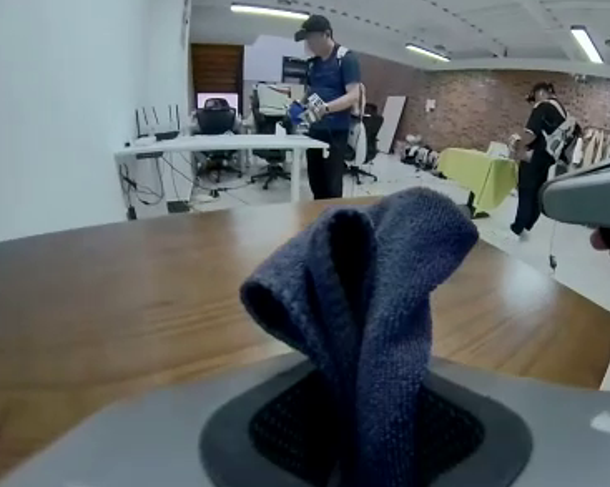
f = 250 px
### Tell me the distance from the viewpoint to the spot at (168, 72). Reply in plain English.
From the viewpoint of this photo, the spot at (168, 72) is 1.7 m away.

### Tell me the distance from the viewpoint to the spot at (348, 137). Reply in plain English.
From the viewpoint of this photo, the spot at (348, 137) is 1.7 m away.

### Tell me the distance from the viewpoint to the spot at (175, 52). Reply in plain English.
From the viewpoint of this photo, the spot at (175, 52) is 1.6 m away.

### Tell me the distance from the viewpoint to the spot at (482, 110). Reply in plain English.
From the viewpoint of this photo, the spot at (482, 110) is 3.8 m away.

